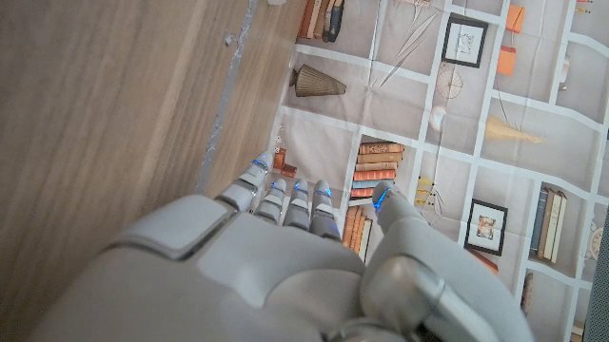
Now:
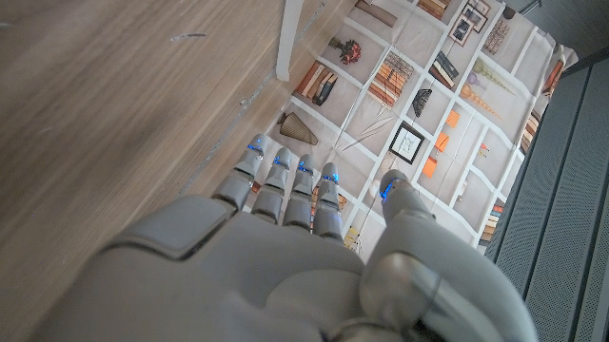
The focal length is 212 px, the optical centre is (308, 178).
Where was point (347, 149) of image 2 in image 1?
[387, 82]
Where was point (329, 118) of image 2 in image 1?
[351, 52]
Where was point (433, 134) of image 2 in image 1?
[499, 13]
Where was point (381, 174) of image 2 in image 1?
[440, 97]
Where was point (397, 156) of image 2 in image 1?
[455, 64]
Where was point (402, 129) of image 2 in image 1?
[453, 25]
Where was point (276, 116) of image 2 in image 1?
[285, 78]
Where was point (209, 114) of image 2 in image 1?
[173, 58]
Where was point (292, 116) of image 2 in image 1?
[305, 69]
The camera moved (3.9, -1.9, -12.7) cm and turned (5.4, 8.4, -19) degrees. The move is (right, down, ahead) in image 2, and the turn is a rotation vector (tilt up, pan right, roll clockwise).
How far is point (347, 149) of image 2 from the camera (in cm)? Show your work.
Same point in image 1: (387, 82)
Lens distortion: small, but non-square pixels can throw off triangulation
Estimated depth ≈ 68.2 cm
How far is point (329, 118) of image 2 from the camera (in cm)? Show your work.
Same point in image 1: (351, 52)
Lens distortion: small, but non-square pixels can throw off triangulation
Estimated depth ≈ 68.1 cm
